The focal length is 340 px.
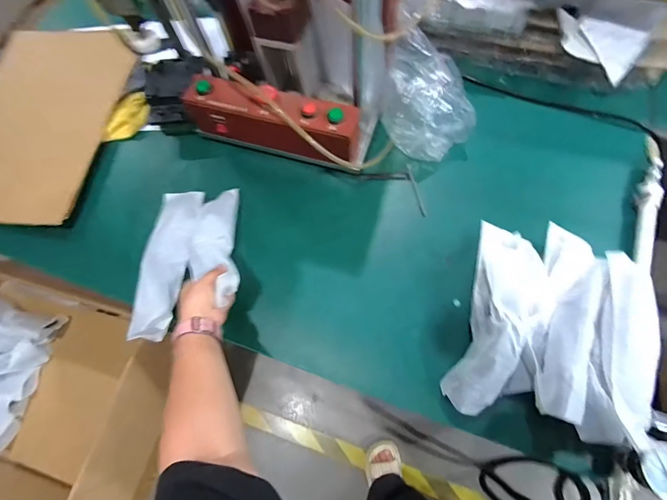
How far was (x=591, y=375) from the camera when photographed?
18.80 inches

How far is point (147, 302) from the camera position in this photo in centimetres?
55.8

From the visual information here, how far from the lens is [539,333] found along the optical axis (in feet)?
1.636

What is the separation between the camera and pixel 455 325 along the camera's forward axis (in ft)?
1.876

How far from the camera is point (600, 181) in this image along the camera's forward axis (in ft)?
2.064

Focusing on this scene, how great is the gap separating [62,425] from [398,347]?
0.836 meters

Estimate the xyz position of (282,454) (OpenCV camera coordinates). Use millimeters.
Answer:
(-173, 693, 1148)

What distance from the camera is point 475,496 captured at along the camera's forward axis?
1.060m

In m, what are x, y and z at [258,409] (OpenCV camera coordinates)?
(-0.260, 0.555, 1.181)

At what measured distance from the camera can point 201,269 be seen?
22.25 inches

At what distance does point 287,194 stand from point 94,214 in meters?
0.389

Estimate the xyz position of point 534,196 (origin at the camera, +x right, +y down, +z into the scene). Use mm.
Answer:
(376, -100, 635)

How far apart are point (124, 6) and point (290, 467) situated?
129.2cm

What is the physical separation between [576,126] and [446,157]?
0.841 ft

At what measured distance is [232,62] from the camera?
68.7 cm

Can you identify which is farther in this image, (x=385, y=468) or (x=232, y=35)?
(x=385, y=468)

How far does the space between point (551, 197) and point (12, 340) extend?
1.265 meters

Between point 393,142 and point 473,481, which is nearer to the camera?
point 393,142

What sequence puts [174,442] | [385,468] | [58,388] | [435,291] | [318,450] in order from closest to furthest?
[174,442], [435,291], [58,388], [385,468], [318,450]

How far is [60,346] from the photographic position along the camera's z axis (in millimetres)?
861

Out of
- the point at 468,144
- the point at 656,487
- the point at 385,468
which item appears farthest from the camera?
the point at 385,468

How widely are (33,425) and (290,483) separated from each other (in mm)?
743

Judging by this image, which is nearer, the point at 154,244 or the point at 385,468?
the point at 154,244
